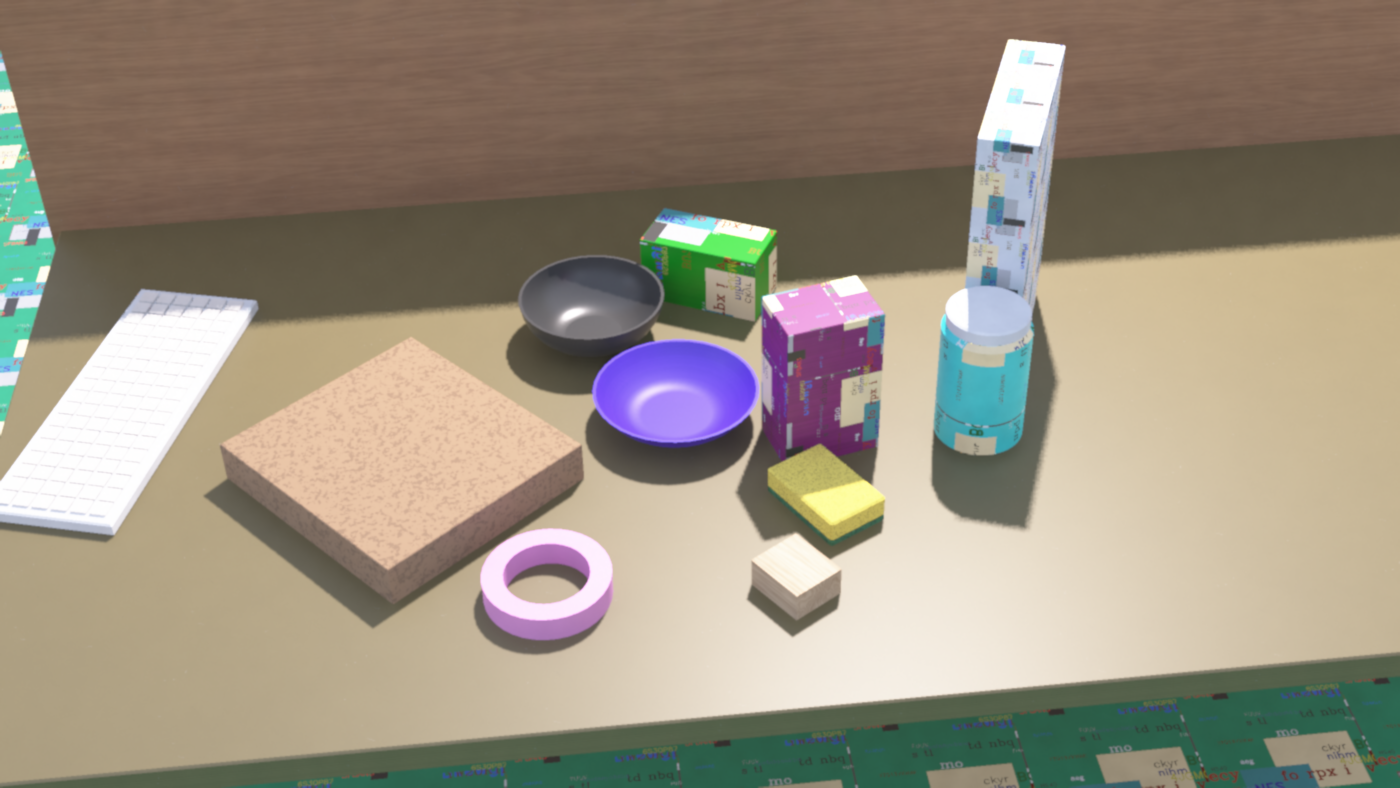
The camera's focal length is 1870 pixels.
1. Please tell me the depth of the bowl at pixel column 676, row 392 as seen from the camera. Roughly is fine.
6 ft
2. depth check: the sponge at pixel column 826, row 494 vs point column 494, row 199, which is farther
point column 494, row 199
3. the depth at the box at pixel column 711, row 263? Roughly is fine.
6 ft
